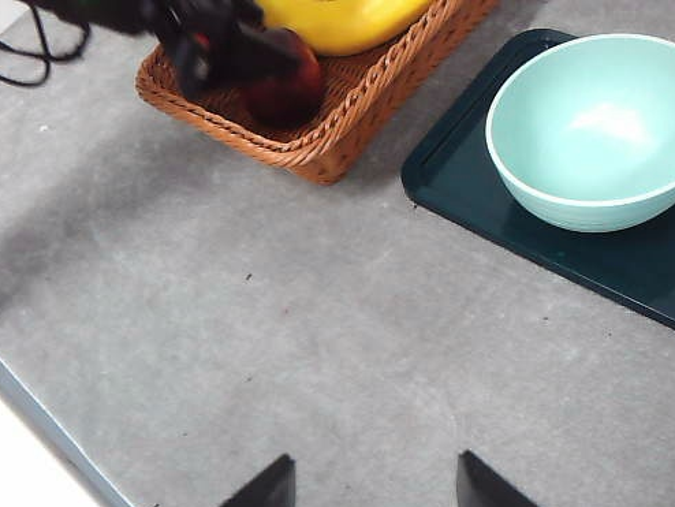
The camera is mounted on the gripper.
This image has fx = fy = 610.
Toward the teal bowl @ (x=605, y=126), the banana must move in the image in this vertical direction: down.
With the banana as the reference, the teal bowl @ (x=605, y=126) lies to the right in the picture.
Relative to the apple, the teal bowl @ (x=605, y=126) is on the right in the image.
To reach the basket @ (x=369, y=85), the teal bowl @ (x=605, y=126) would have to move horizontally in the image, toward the left.
